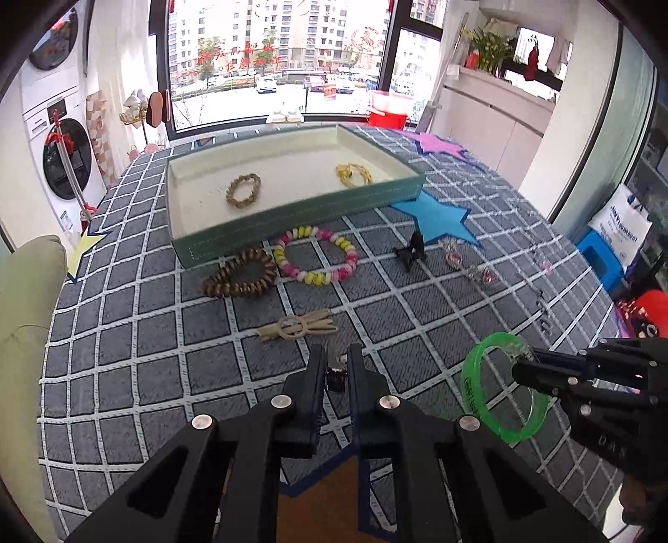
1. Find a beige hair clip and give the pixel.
column 297, row 327
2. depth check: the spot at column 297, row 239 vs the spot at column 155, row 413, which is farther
spot at column 297, row 239
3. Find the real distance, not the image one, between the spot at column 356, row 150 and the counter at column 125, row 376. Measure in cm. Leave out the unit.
42.0
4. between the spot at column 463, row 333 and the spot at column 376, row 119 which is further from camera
spot at column 376, row 119
